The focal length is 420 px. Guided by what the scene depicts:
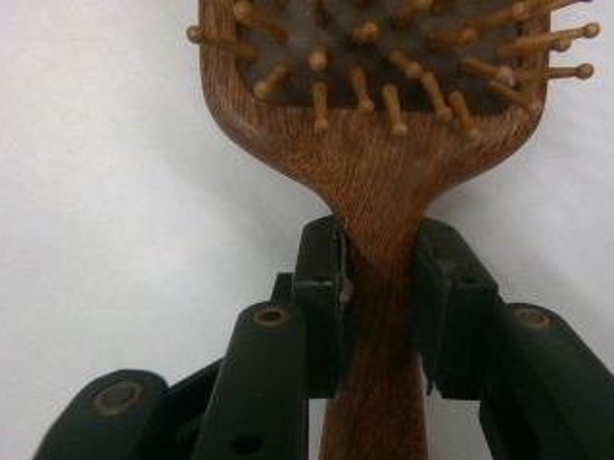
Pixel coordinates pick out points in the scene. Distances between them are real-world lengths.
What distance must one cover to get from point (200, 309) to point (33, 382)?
4.8 cm

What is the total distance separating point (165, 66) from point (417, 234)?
0.304 ft

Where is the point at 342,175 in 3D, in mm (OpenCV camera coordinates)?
(7, -10, 79)

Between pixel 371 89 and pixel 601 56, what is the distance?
0.337 feet

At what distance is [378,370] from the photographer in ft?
0.269

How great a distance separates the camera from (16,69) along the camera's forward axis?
12.7cm

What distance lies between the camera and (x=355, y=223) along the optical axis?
0.081 meters

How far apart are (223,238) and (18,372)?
0.065m

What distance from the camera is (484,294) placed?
67 millimetres

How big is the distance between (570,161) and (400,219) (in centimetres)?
8.0

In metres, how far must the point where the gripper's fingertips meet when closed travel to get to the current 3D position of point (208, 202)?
0.049

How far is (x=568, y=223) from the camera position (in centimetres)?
12.3

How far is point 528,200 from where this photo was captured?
12.3cm

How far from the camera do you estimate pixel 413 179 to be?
0.079 m

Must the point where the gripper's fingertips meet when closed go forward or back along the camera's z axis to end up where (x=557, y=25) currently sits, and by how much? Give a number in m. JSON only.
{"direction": "forward", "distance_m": 0.018}

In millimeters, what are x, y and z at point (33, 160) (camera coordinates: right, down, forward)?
(-78, -20, 124)

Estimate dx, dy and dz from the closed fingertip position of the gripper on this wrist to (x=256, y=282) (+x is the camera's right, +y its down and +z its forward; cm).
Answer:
(-3.1, 0.9, 0.9)

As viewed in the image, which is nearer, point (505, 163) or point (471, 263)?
point (471, 263)

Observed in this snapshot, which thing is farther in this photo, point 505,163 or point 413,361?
point 505,163

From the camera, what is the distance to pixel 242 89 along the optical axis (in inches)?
2.99

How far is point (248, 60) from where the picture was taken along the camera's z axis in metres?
0.075

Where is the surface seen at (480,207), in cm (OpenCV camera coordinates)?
(5.3, -0.7, 12.3)

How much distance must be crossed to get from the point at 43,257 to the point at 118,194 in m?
0.027

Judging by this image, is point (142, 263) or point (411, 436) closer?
point (411, 436)

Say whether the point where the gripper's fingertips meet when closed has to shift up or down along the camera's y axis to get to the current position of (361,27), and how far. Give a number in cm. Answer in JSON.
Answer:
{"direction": "up", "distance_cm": 4.3}
